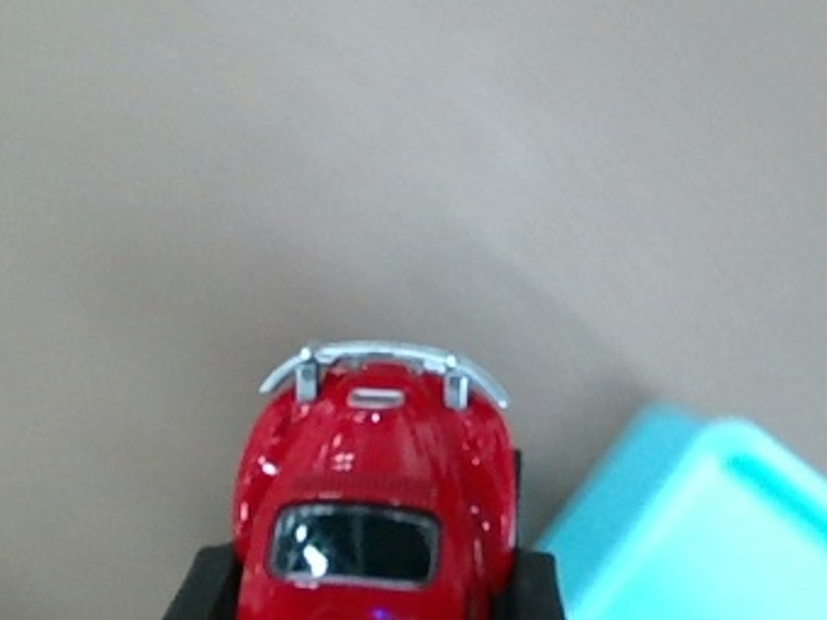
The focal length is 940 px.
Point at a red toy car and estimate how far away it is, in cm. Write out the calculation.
Position in the image: (375, 504)
Opposite edges: (240, 592), (498, 595)
Apparent size = √((498 − 240)² + (595 − 592)²) = 258 px
Real size ≈ 3.7 cm
Depth = focal length × real size / apparent size = 940 × 3.7 / 258 = 13.5 cm
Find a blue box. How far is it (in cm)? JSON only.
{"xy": [716, 562], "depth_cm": 39.0}
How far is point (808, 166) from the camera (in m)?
0.384
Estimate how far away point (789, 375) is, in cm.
38.8
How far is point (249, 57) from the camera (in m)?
0.379
